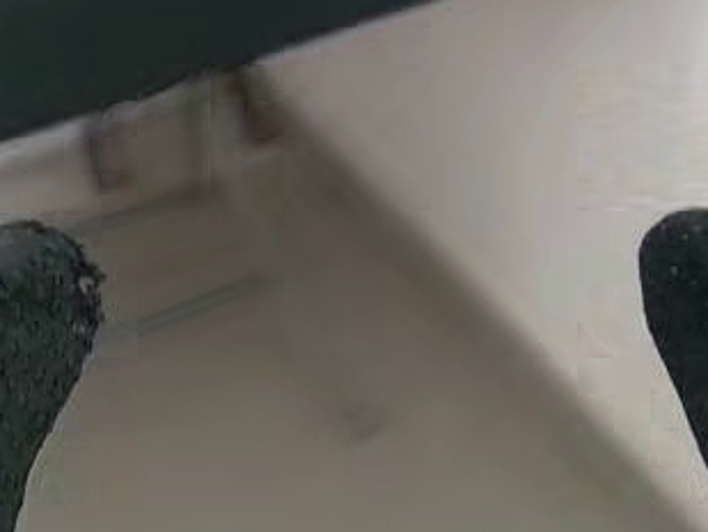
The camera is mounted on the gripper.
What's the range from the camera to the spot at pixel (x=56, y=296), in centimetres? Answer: ~9.2 cm
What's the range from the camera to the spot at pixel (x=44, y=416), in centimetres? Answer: ~9.1 cm
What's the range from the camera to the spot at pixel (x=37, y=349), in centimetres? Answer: ~8.7 cm
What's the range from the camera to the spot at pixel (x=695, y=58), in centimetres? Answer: ~74.0 cm
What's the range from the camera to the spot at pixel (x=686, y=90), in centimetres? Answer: ~76.0 cm
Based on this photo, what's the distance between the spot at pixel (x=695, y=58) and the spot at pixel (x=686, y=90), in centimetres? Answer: ~3.0 cm
